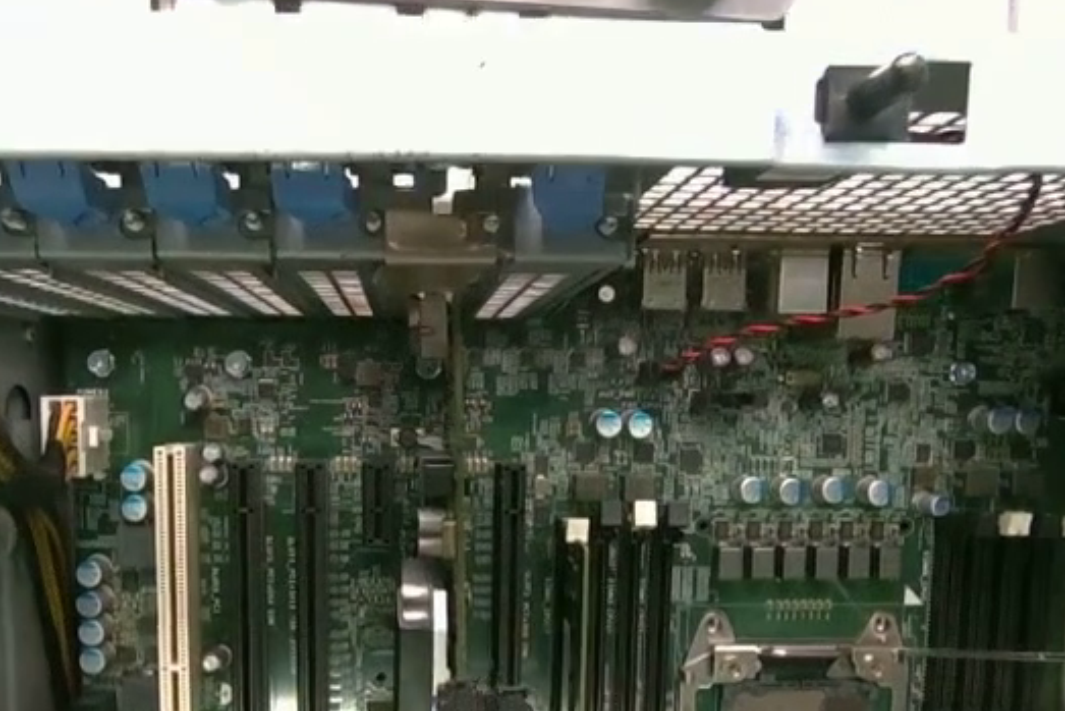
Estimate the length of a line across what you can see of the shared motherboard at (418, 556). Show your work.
Real size ≈ 30.9 cm
Edges: (81, 546), (1040, 577)
Size in the image = √((1040 - 81)² + (577 - 546)²) = 960 px
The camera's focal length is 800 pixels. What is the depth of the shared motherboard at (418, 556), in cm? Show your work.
Distance = focal length · real size / size in the image = 800 · 30.9 / 960 = 25.8 cm
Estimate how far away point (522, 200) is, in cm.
13.7
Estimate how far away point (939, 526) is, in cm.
25.8
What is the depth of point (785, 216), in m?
0.195
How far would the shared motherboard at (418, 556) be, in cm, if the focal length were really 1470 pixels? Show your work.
Distance = focal length · real size / size in the image = 1470 · 30.9 / 960 = 47.3 cm
